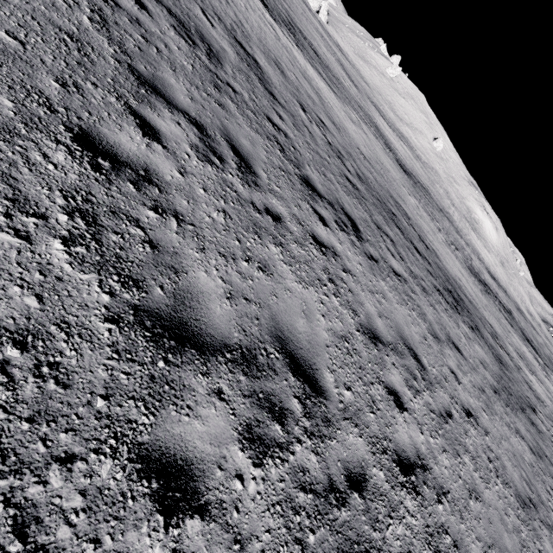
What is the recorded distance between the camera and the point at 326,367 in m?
3.95

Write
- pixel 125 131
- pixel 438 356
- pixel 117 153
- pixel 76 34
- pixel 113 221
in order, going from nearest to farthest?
pixel 113 221 → pixel 117 153 → pixel 125 131 → pixel 76 34 → pixel 438 356

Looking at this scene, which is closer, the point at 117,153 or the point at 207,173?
the point at 117,153

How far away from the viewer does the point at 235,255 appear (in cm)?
380

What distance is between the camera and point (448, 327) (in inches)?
392

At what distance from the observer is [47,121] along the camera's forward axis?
2762mm

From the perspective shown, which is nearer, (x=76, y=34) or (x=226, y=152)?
(x=76, y=34)

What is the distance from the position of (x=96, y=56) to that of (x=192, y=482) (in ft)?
17.1

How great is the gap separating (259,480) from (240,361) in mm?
1066

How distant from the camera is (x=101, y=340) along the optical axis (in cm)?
213

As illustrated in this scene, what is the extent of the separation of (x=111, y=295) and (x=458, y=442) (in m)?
7.02

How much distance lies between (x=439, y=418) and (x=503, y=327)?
67.6 feet

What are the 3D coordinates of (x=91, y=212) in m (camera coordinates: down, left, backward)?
(-0.60, 1.74, -2.60)

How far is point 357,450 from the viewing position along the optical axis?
11.6 feet

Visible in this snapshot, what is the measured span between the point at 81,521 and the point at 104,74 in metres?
4.81

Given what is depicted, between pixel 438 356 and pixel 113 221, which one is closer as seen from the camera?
pixel 113 221

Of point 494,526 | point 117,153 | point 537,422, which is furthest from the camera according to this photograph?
point 537,422

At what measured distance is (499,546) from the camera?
4832 millimetres

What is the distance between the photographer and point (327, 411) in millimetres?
3520

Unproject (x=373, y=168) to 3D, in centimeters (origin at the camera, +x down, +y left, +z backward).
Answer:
(-637, -571, -1623)

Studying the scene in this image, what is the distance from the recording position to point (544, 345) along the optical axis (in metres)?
51.8

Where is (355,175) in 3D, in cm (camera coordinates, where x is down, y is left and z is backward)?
(-429, -337, -1177)

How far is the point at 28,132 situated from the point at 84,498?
3.03 metres
